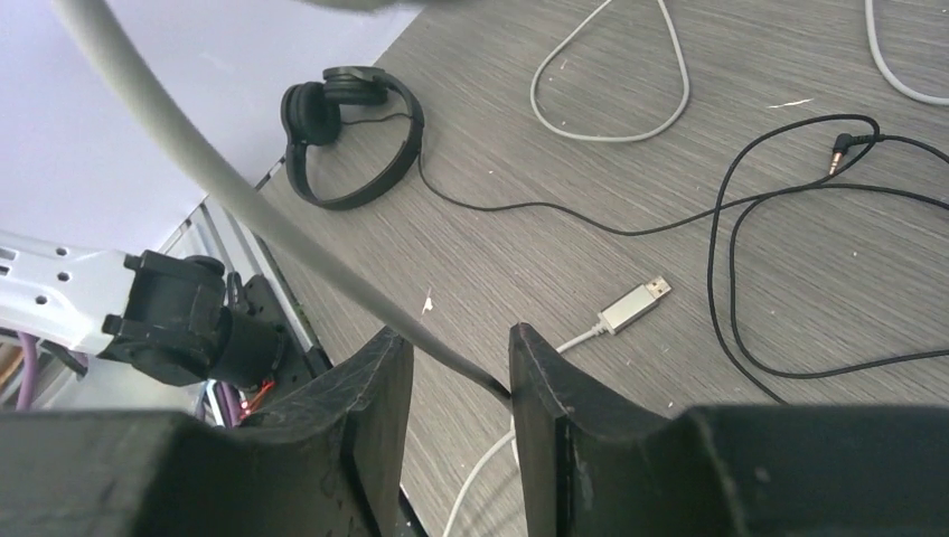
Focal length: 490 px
- Could you work out how far sideways the hand needs to shift to line up with the ear cup at [315, 114] (cm)? Use a full sentence.
- Lining my fingers up with the ear cup at [315, 114] takes a sideways move of 16.1cm left.
- How far am I from the small black headset at [354, 84], measured at the fingertips (cm)? Use a full sentence.
- Measured from the fingertips, the small black headset at [354, 84] is 42.2cm away.
- Would the gripper still be short of the ear cup at [315, 114] after advancing 16cm in the direction it points?
- Yes
